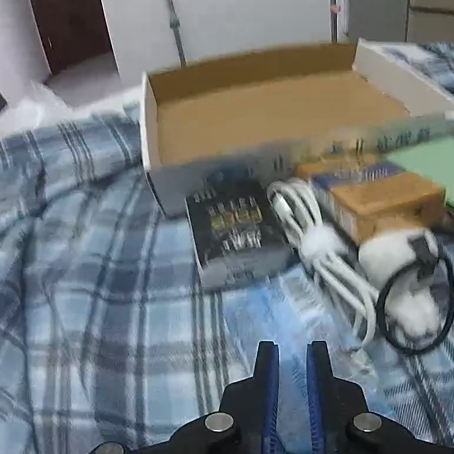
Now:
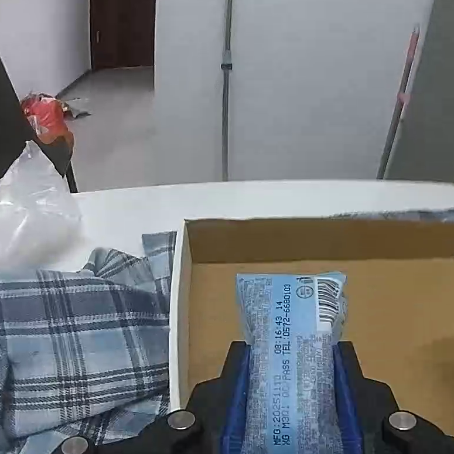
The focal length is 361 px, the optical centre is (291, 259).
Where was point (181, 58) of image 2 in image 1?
[134, 27]
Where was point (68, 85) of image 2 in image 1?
hidden
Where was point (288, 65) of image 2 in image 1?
[230, 9]
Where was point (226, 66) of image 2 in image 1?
[174, 25]
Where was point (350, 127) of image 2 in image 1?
hidden
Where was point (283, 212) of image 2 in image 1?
hidden
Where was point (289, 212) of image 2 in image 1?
hidden
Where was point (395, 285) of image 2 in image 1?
[303, 87]
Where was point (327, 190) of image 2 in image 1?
hidden
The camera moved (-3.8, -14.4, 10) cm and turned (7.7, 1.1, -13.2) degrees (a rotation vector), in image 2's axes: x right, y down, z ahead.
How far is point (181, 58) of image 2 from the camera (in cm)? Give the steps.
In image 1: (134, 27)
Lens distortion: too large to triangulate
Estimated depth ≈ 104.0 cm
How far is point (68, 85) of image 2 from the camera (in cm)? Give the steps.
In image 1: hidden, so can't triangulate
Estimated depth ≈ 263.4 cm
